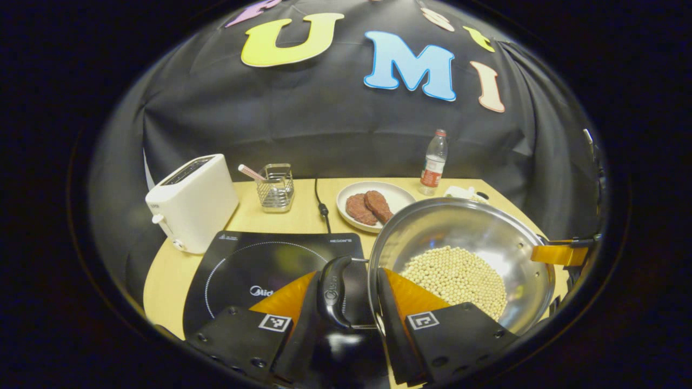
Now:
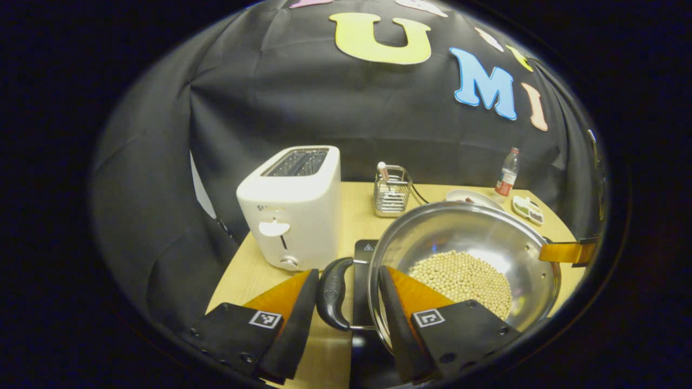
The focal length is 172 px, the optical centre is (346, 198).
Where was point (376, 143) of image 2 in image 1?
[275, 143]
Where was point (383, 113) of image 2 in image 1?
[280, 113]
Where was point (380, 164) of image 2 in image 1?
[243, 166]
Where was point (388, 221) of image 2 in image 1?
[272, 216]
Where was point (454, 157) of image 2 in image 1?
[368, 148]
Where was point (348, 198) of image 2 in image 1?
[251, 196]
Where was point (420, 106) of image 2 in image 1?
[319, 99]
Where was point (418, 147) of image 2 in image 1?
[320, 141]
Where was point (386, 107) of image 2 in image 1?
[282, 107]
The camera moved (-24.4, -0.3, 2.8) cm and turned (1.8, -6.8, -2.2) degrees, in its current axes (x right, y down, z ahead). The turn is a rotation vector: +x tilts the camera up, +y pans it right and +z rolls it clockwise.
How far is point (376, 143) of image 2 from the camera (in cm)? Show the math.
Same point in image 1: (275, 143)
Lens distortion: too large to triangulate
Depth by eye: about 49.4 cm
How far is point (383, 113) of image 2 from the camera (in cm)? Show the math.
Same point in image 1: (280, 113)
Lens distortion: too large to triangulate
Depth by eye: about 44.0 cm
